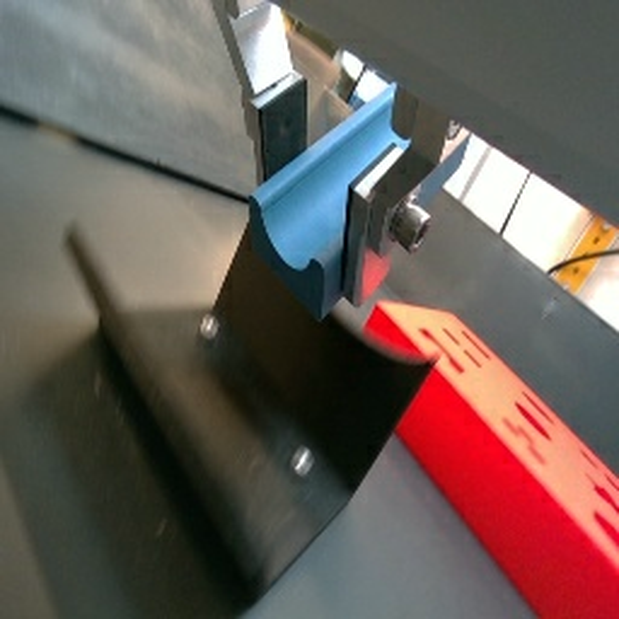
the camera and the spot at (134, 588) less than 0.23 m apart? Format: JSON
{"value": true}
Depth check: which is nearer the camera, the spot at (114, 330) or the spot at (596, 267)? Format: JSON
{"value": "spot at (114, 330)"}
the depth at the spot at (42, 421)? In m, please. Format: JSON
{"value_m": 0.130}
